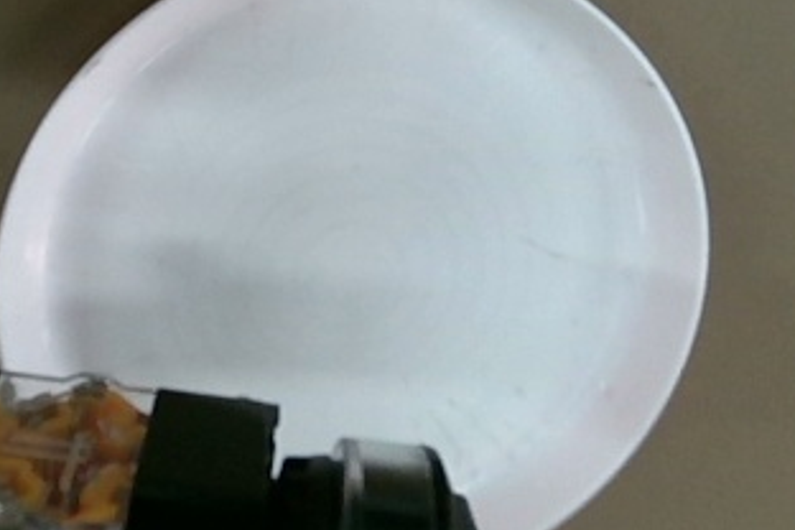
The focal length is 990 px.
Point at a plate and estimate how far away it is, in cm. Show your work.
Pixel: (373, 187)
Endpoints: (65, 89), (693, 331)
Size in the image = √((693 − 65)² + (331 − 89)²) = 673 px
Actual size ≈ 17.7 cm
Distance = focal length × actual size / size in the image = 990 × 17.7 / 673 = 26.0 cm
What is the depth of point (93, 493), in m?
0.120
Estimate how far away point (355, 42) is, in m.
0.249
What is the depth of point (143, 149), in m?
0.250
